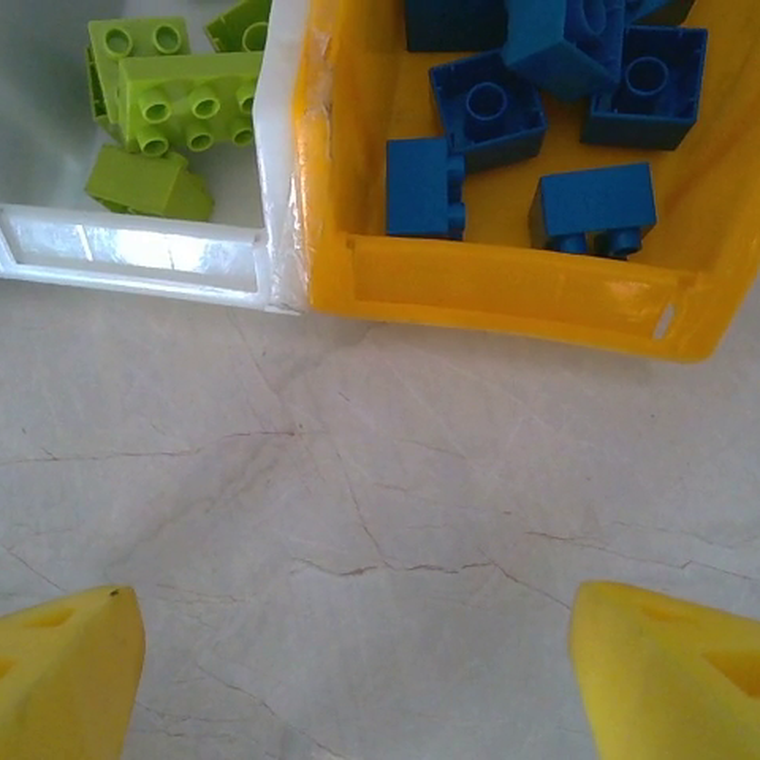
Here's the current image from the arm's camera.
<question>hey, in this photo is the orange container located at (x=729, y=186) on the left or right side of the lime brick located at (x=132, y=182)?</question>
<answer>right</answer>
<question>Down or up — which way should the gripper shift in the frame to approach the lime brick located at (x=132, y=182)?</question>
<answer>up</answer>
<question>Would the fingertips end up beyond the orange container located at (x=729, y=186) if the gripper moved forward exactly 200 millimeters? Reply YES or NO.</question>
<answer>YES</answer>
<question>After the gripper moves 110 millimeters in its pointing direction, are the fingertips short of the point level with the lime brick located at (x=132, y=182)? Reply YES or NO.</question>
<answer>YES</answer>
